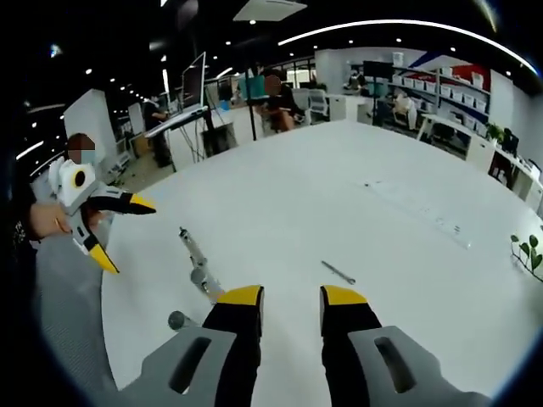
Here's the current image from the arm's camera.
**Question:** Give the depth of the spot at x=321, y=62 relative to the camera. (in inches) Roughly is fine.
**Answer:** ~160 in

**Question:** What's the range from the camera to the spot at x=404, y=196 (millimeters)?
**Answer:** ~317 mm

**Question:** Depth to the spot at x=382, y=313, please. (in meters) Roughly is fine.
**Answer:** ~0.16 m

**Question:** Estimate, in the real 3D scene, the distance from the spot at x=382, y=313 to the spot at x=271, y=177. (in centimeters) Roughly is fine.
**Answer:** ~35 cm

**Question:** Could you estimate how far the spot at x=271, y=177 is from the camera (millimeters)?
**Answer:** ~417 mm

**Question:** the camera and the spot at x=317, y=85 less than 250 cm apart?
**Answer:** nope

